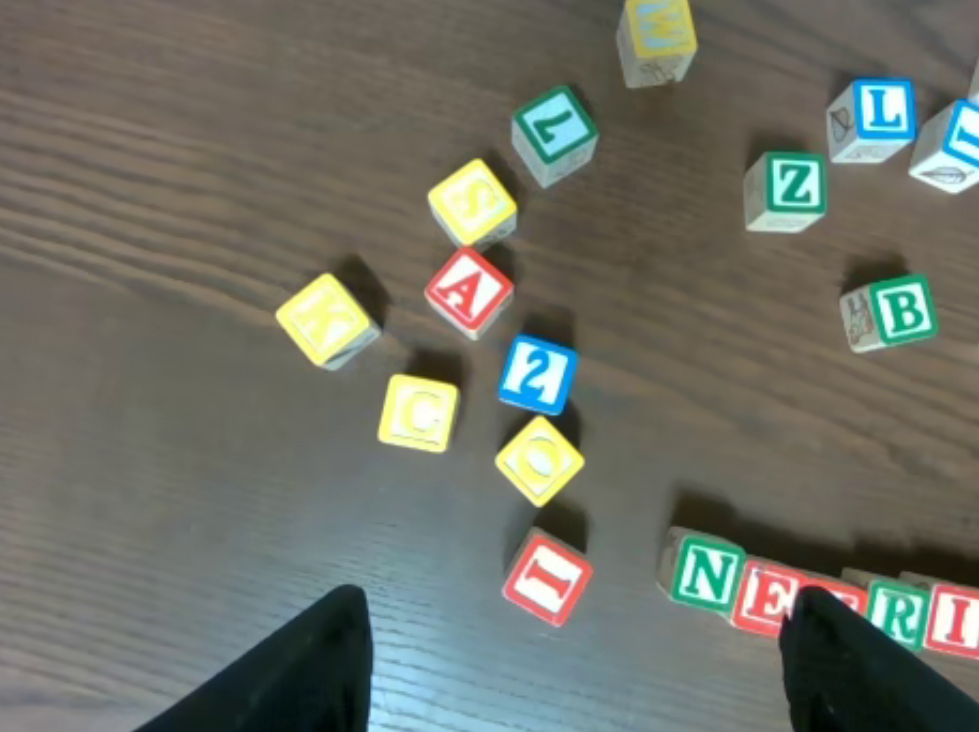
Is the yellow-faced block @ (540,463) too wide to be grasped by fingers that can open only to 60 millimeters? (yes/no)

No.

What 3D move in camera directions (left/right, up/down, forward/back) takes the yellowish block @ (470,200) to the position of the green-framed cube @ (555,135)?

Right by 38 millimeters, then up by 31 millimeters, then forward by 6 millimeters.

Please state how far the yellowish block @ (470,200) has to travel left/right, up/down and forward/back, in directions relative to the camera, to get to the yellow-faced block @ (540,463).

Right by 32 millimeters, then down by 117 millimeters, then back by 6 millimeters.

